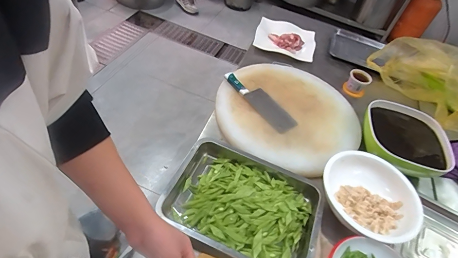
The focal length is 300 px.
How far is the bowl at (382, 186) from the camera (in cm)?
76.6
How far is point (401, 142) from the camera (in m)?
0.873
